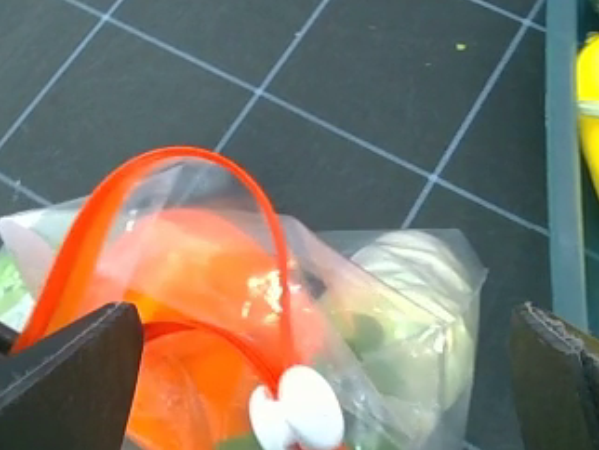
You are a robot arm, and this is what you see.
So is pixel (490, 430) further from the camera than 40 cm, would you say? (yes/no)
No.
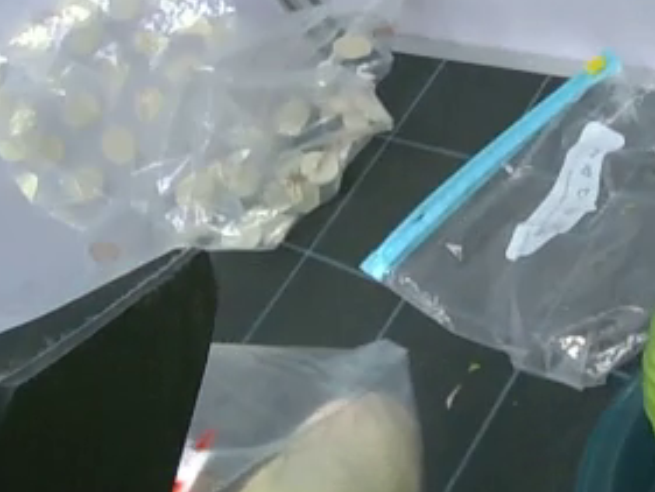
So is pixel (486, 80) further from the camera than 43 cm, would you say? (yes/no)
Yes.
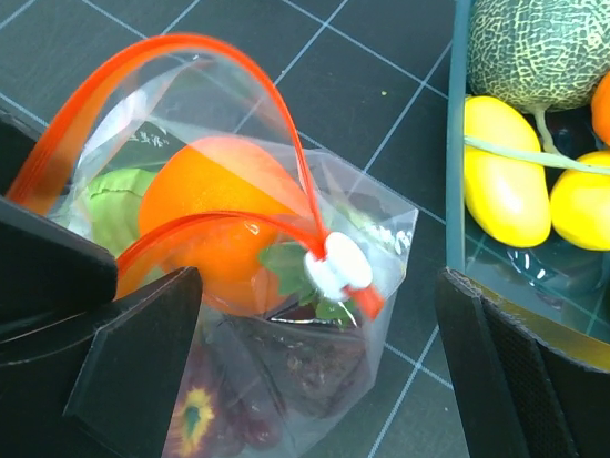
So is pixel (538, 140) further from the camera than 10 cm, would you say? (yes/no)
Yes.
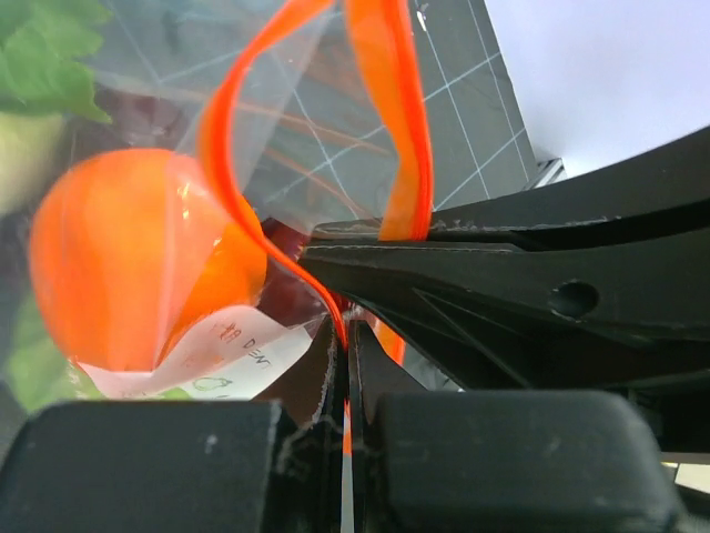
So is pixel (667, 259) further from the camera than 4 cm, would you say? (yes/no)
Yes.
